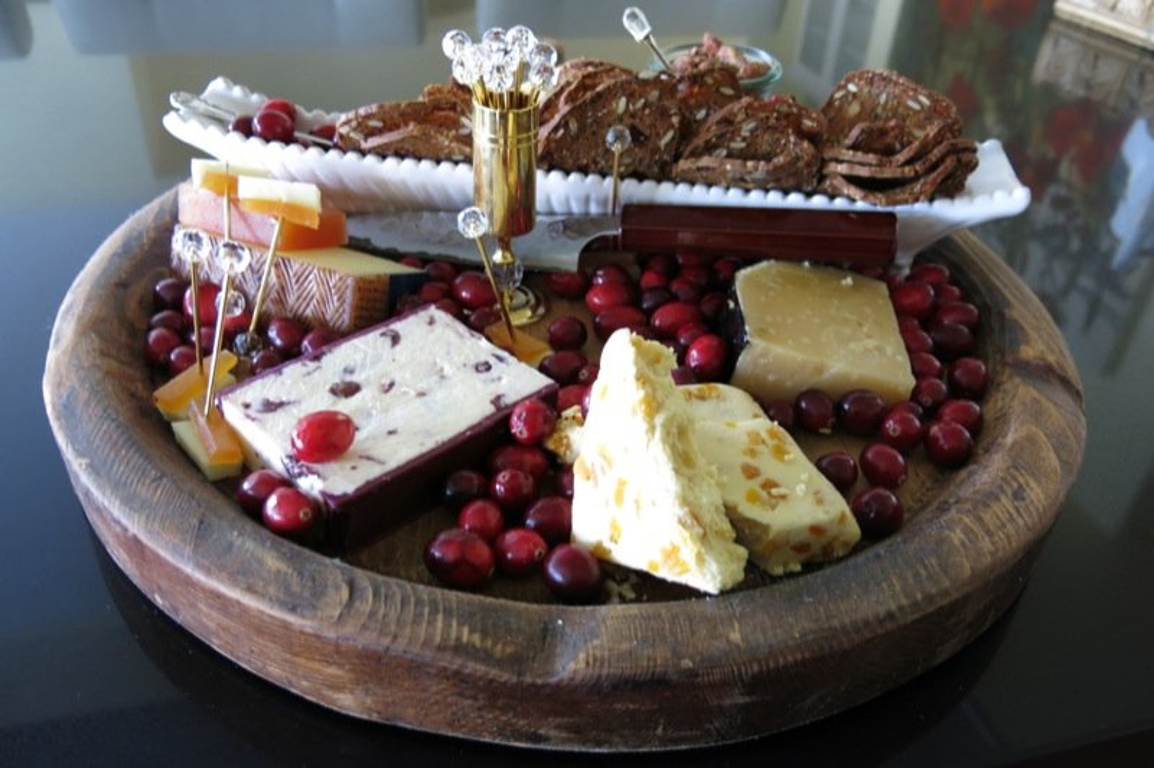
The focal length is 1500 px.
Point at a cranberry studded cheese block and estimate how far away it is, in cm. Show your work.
Pixel: (391, 412)
Opposite edges: (258, 455), (541, 374)
Size in pixels = sqrt((541 - 258)**2 + (455 - 374)**2) = 294 px
True size ~ 9.9 cm
Depth = focal length * true size / size in pixels = 1500 * 9.9 / 294 = 50.5 cm
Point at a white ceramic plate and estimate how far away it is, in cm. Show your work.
Pixel: (561, 186)
Opposite edges: (165, 121), (1023, 208)
Size in pixels = sqrt((1023 - 165)**2 + (208 - 121)**2) = 862 px
True size ~ 35.4 cm
Depth = focal length * true size / size in pixels = 1500 * 35.4 / 862 = 61.6 cm
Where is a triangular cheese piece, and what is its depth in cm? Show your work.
Pixel: (651, 477)
Opposite edges: (610, 338), (685, 583)
Size in pixels = sqrt((685 - 610)**2 + (583 - 338)**2) = 256 px
True size ~ 7.9 cm
Depth = focal length * true size / size in pixels = 1500 * 7.9 / 256 = 46.3 cm
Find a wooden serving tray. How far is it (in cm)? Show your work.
Pixel: (564, 647)
Opposite edges: (103, 539), (1019, 582)
Size in pixels = sqrt((1019 - 103)**2 + (582 - 539)**2) = 917 px
True size ~ 27.3 cm
Depth = focal length * true size / size in pixels = 1500 * 27.3 / 917 = 44.7 cm
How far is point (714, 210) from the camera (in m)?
0.599
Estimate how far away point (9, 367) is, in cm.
57.7
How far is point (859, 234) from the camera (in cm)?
58.6
